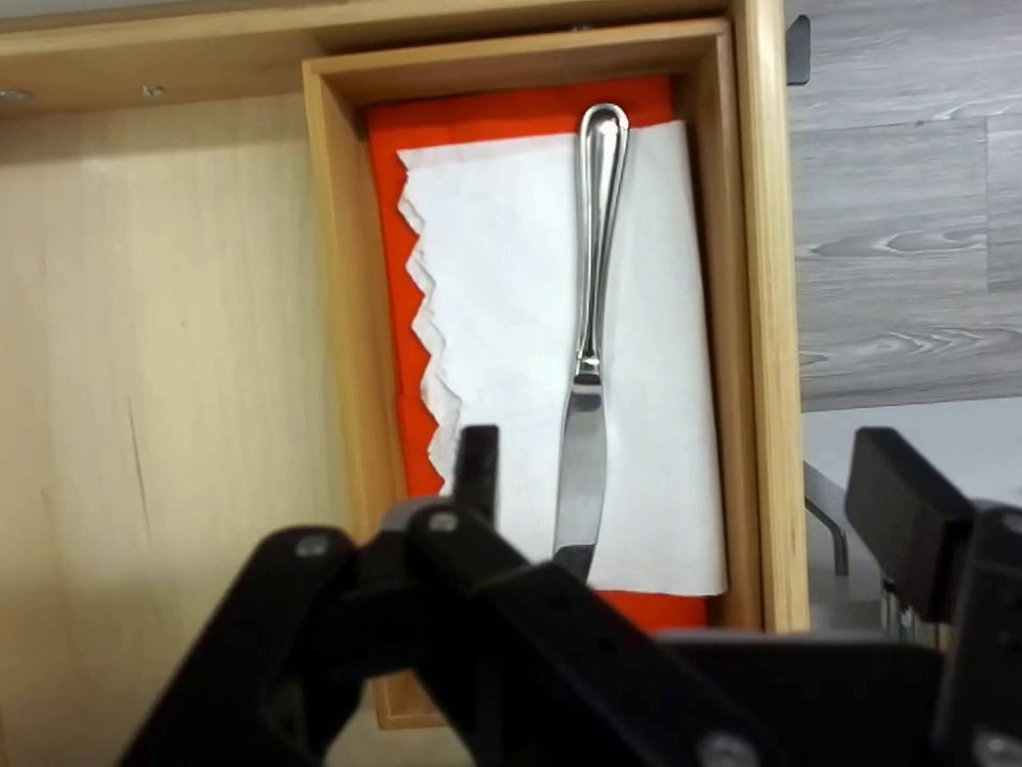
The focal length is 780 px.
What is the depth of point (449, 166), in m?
0.330
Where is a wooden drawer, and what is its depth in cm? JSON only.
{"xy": [120, 360], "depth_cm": 35.9}
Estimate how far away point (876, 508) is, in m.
0.154
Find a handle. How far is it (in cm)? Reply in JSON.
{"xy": [603, 134], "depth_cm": 32.1}
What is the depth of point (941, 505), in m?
0.131
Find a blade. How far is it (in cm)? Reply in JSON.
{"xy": [584, 419], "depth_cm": 33.5}
